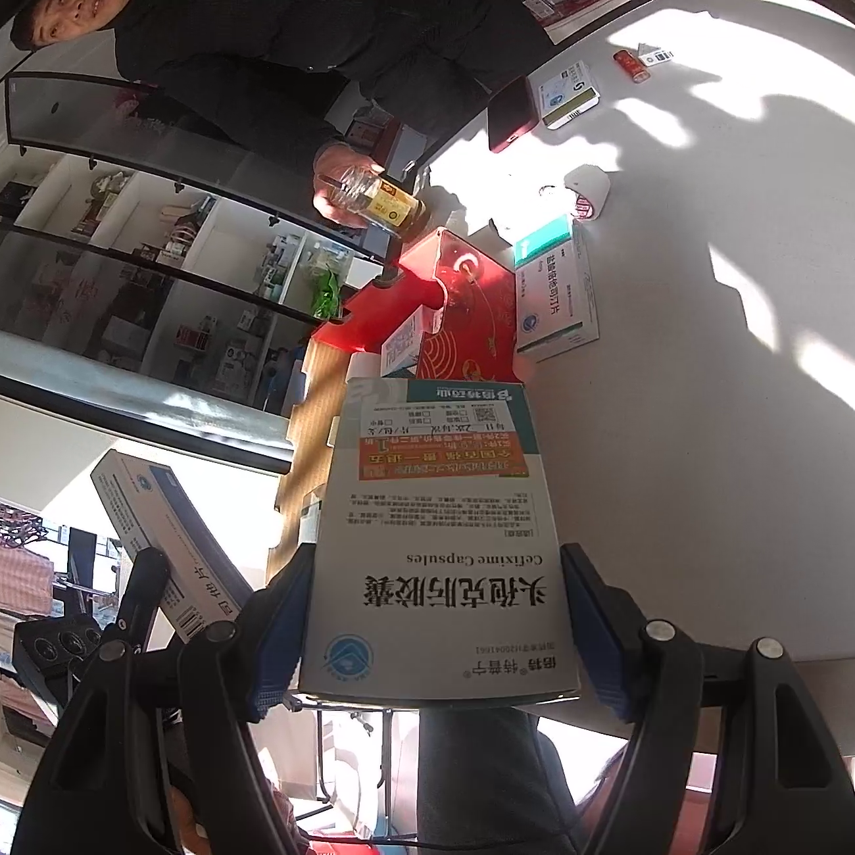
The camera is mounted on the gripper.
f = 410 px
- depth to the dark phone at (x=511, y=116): 36.6 cm.
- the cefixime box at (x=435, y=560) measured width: 6.9 cm.
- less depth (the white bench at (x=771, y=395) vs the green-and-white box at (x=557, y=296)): The white bench.
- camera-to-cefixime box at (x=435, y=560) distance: 10.6 cm.
